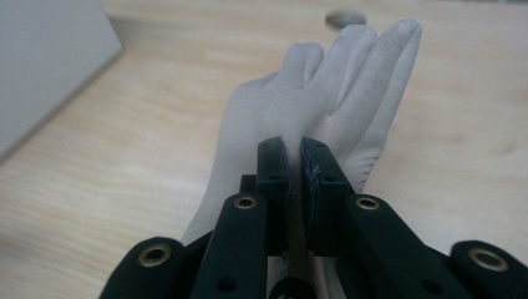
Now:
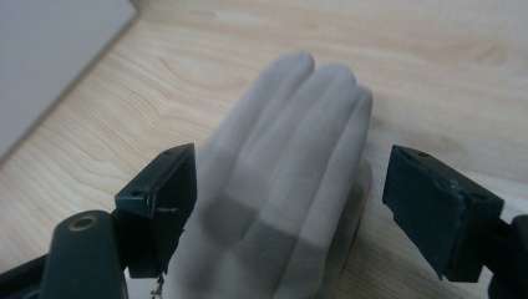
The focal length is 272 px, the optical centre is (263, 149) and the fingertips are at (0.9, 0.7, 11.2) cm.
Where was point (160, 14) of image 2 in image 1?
[144, 52]
